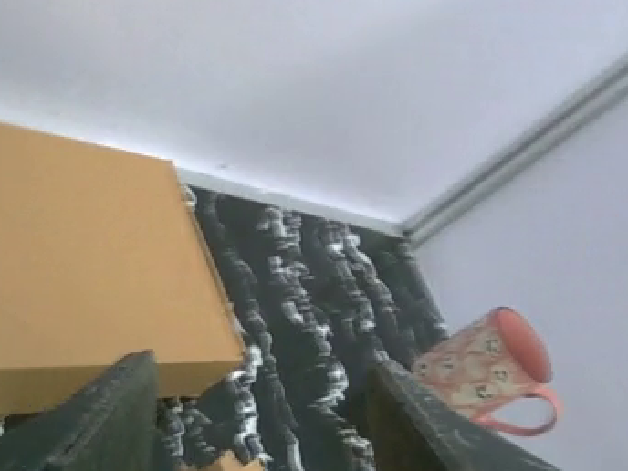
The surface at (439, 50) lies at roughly 0.720 metres from the camera.
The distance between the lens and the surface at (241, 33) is 0.599 metres.
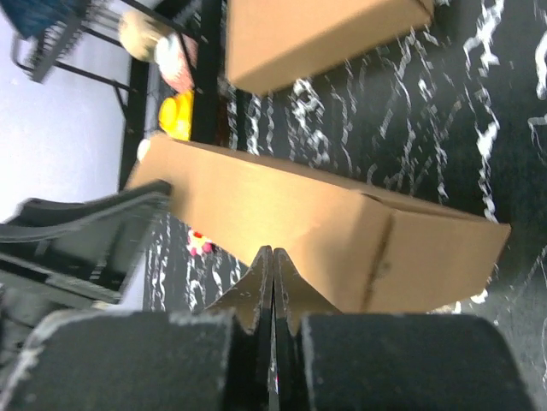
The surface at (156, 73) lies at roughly 0.780 metres from the camera.
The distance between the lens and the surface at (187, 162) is 0.276 metres.
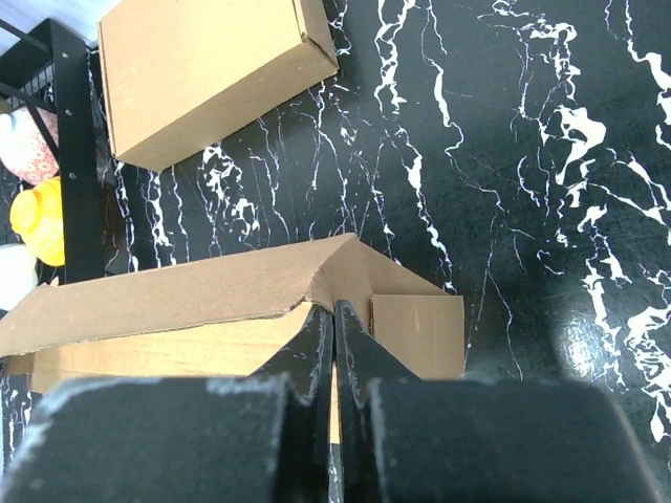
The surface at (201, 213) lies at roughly 0.465 metres from the camera.
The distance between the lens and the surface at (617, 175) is 0.281 metres.
